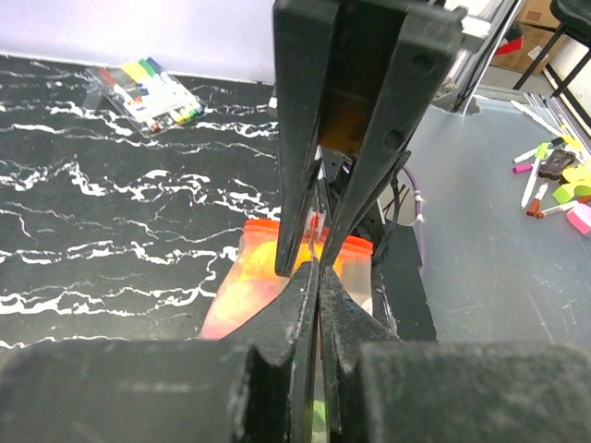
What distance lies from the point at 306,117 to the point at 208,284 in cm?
31.8

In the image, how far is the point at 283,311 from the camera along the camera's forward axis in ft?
0.33

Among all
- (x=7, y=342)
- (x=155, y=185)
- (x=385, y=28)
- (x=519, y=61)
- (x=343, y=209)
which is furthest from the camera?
(x=519, y=61)

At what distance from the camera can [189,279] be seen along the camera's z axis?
0.45 m

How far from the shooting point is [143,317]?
16.19 inches

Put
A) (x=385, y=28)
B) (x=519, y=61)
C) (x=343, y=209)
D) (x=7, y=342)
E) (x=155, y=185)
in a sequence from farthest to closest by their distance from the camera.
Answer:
(x=519, y=61)
(x=155, y=185)
(x=7, y=342)
(x=343, y=209)
(x=385, y=28)

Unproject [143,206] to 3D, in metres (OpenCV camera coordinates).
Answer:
(-0.181, -0.018, 0.491)

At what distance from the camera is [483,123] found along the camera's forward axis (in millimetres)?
743

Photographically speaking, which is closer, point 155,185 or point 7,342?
point 7,342

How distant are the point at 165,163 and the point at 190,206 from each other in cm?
7.7

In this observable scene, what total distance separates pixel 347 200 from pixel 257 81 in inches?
22.07

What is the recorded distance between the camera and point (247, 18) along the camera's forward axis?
630mm

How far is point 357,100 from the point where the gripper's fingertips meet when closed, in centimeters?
8.0

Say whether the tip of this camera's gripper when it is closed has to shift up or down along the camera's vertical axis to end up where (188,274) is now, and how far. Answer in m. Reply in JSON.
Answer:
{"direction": "down", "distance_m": 0.038}

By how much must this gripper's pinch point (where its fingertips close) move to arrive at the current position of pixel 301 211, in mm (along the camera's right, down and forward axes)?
(-6, -25, 33)

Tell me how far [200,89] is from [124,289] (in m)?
0.35

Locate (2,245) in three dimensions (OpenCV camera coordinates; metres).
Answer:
(-0.304, 0.025, 0.433)

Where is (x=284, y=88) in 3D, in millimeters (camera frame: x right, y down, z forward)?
(-4, -52, 157)

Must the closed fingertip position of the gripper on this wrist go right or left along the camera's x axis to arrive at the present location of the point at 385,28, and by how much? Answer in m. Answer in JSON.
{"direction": "right", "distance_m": 0.024}

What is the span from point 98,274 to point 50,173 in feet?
0.51

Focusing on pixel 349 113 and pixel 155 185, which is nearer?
pixel 349 113

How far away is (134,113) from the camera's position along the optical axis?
56.5 cm

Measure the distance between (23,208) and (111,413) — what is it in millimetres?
519

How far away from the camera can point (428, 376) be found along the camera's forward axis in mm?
31

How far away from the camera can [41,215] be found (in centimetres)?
46.0

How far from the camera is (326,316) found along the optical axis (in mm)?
99

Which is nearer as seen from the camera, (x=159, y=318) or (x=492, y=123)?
(x=159, y=318)
